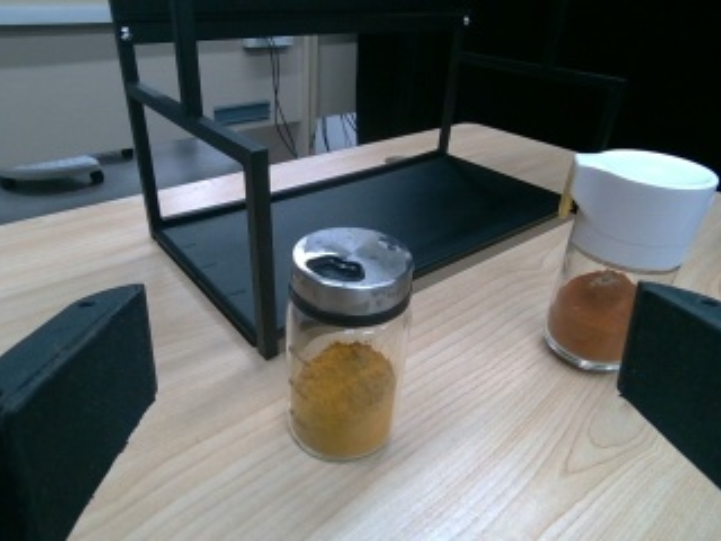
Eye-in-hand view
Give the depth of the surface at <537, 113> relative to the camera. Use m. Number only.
1.34

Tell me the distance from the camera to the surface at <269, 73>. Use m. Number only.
1.71

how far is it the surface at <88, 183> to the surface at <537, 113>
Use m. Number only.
1.80

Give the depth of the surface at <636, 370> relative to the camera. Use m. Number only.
0.09

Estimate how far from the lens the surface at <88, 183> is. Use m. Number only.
2.04

